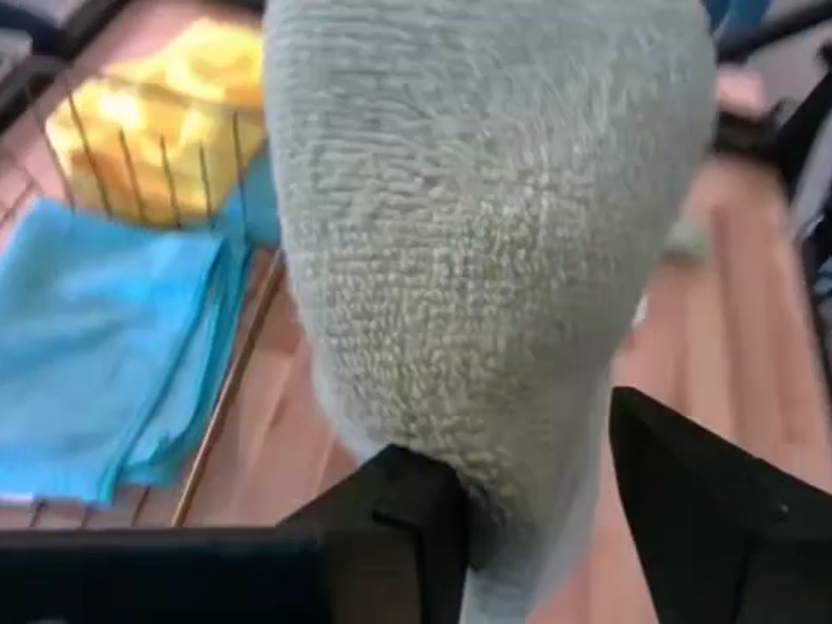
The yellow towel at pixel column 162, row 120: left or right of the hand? Left, that's it.
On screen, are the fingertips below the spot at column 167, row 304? Yes.
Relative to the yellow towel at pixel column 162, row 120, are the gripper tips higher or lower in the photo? The gripper tips are lower in the photo.
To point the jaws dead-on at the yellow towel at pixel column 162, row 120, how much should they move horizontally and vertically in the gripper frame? Move 26.6 cm to the left and 5.1 cm up.
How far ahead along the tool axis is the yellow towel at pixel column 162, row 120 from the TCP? Roughly 34.5 cm.
